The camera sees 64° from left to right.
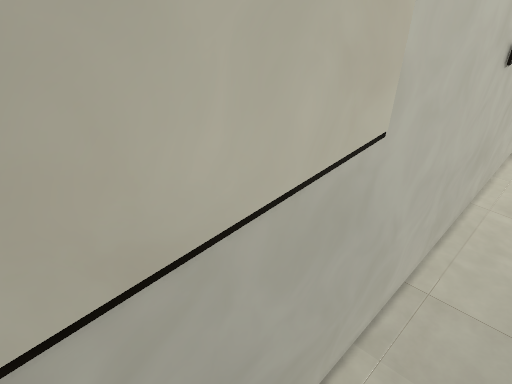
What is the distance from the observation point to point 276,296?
1171 mm

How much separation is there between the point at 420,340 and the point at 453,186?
965 millimetres

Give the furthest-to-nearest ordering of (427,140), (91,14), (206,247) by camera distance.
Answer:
(427,140) > (206,247) > (91,14)

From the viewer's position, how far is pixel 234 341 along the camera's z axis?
107.9cm

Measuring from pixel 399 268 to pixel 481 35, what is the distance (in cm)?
120.1

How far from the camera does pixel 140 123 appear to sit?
1.771 ft

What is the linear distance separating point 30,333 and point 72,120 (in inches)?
11.33

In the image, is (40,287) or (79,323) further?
(79,323)

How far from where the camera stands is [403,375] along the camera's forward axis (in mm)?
1912

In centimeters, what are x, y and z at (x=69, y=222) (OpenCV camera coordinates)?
(-23.6, 3.9, 51.5)

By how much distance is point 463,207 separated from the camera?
3069mm

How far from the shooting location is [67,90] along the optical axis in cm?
45.1

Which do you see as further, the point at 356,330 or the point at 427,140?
the point at 356,330

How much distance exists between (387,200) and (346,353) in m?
0.860

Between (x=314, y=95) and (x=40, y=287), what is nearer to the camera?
(x=40, y=287)

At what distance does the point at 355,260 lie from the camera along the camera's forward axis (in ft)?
5.225

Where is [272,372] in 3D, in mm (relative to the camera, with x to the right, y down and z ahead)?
(56, 608, 1371)

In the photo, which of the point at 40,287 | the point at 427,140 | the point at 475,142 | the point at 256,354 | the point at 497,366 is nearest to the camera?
the point at 40,287

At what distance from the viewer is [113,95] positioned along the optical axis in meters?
0.495

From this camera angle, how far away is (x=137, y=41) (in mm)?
492

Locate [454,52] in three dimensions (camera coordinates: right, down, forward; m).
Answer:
(0.758, -0.533, 1.555)

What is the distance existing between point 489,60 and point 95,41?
209.7 cm

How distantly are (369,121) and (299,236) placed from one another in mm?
365
